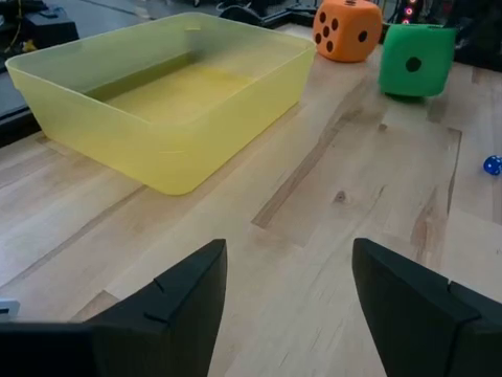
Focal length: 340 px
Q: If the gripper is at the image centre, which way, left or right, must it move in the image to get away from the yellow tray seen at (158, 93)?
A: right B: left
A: A
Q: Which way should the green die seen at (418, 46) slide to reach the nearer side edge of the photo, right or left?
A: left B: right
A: B
